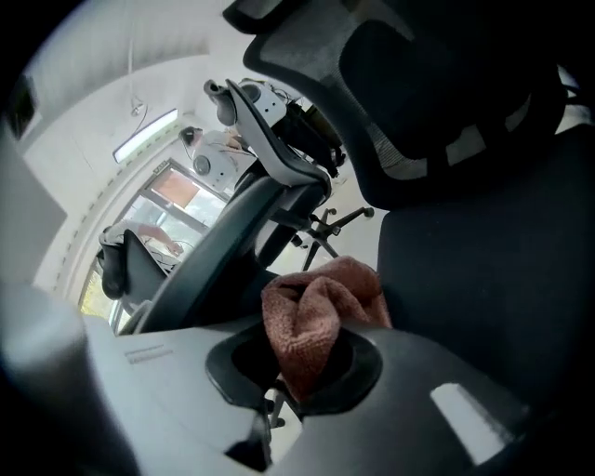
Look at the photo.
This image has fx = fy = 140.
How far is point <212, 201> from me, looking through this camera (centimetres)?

~268.9 centimetres

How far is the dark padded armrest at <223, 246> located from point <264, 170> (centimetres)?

~142.7 centimetres

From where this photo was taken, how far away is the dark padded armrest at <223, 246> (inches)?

~3.0 inches

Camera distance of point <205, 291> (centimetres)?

~6.4 centimetres

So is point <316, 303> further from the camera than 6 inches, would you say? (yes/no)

no

